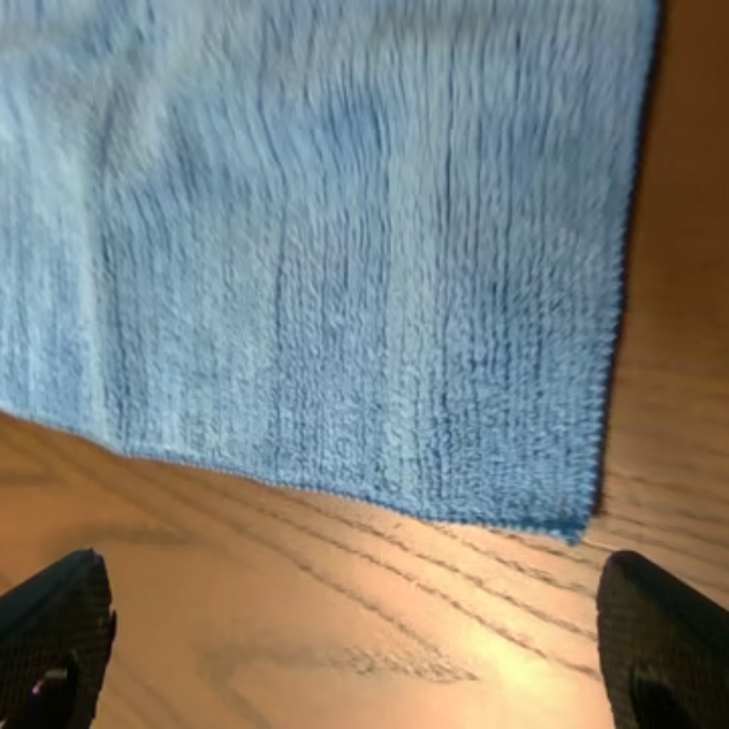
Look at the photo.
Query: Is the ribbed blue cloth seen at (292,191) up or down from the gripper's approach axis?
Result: up
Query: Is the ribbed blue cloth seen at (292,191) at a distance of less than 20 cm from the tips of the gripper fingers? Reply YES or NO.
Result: YES
